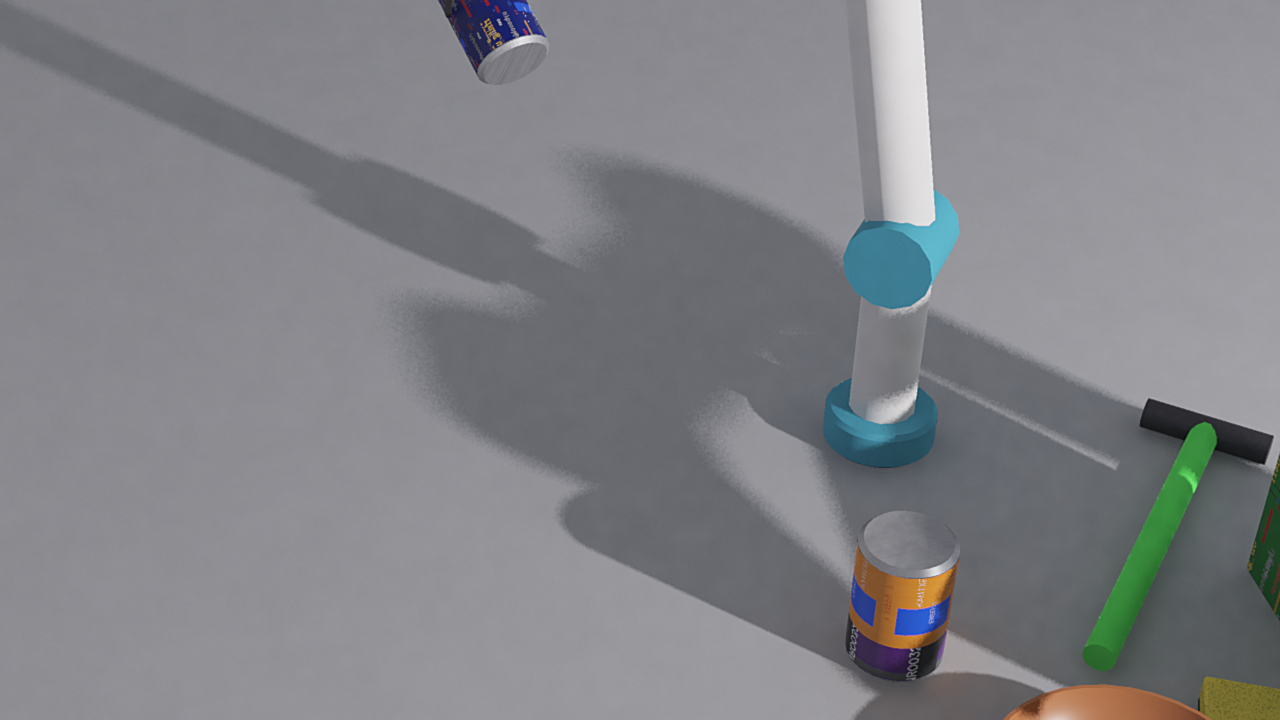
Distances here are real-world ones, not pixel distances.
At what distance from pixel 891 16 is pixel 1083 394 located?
0.470 m

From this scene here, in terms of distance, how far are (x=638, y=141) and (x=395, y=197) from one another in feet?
0.956

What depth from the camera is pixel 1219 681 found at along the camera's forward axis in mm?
1328

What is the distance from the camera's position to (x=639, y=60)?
87.22 inches

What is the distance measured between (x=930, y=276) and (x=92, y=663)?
70.6cm

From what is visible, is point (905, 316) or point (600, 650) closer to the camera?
point (600, 650)

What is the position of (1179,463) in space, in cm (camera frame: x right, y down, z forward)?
(45.7, 8.8, 154.4)

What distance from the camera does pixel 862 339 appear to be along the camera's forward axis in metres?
1.529

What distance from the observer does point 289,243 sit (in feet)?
6.054

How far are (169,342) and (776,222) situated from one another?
0.630 meters

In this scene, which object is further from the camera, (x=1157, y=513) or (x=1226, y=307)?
(x=1226, y=307)

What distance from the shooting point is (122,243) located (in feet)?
6.027

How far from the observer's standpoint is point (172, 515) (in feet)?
4.893

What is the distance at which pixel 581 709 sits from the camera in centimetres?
132.4

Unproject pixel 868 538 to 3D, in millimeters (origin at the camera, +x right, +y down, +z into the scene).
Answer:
(165, 129, 1320)

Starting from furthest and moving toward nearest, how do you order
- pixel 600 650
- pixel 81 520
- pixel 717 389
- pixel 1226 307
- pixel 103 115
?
pixel 103 115 → pixel 1226 307 → pixel 717 389 → pixel 81 520 → pixel 600 650

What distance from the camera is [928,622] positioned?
1320mm

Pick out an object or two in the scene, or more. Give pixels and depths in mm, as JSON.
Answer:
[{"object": "can", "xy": [901, 595], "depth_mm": 1302}]
